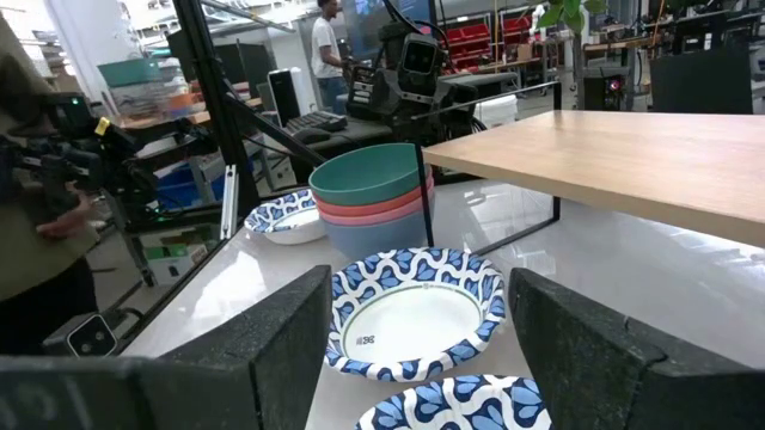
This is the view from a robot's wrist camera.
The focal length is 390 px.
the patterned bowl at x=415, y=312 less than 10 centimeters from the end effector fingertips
No
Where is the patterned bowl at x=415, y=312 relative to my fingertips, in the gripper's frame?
Right: 1.5 centimeters, down: 16.6 centimeters, forward: 22.7 centimeters
